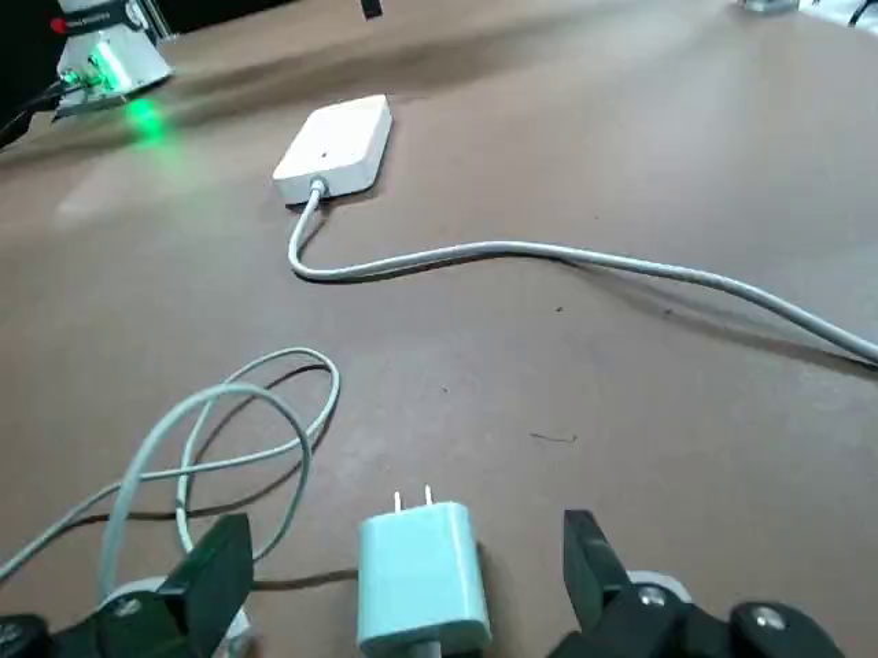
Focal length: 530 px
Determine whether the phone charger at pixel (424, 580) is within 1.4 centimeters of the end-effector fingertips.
No
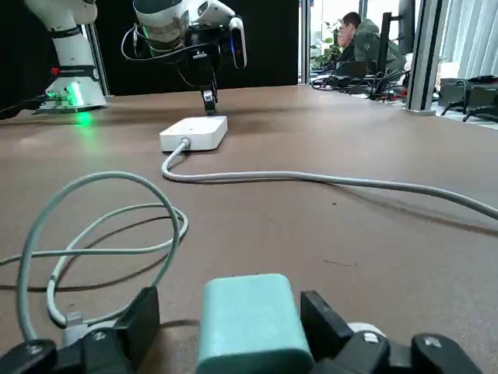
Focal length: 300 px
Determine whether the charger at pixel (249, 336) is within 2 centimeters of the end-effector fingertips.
No
